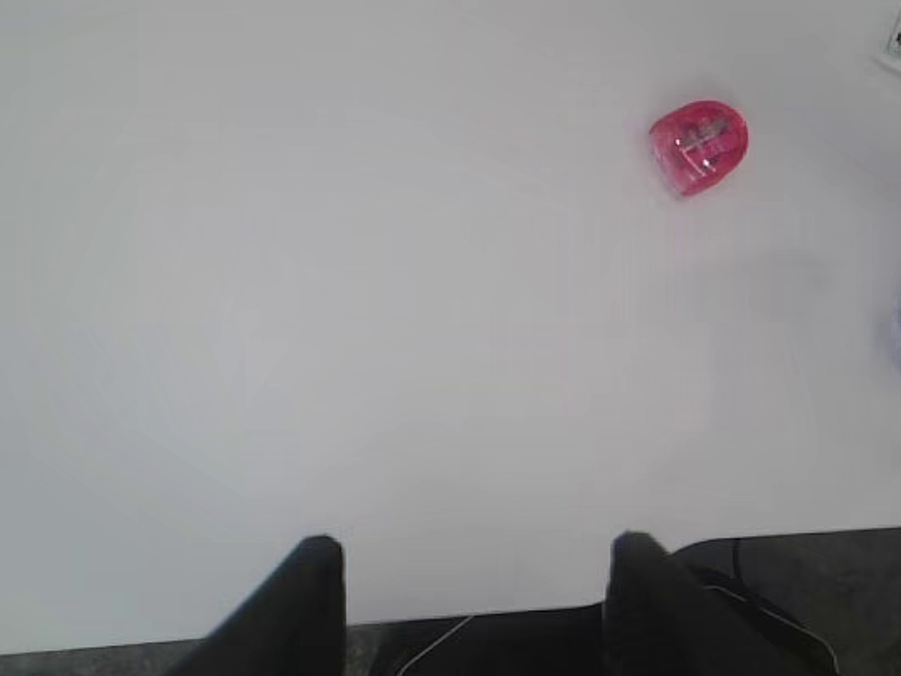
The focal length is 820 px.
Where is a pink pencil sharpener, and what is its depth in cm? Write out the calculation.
Pixel: (701, 142)
Edges: (658, 165), (744, 122)
Size in the image = sqrt((744 - 658)**2 + (165 - 122)**2) = 96 px
Actual size ~ 4.2 cm
Depth = focal length * actual size / size in the image = 820 * 4.2 / 96 = 35.9 cm
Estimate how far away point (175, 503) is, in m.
0.332
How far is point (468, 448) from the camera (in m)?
0.352
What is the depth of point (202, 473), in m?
0.335
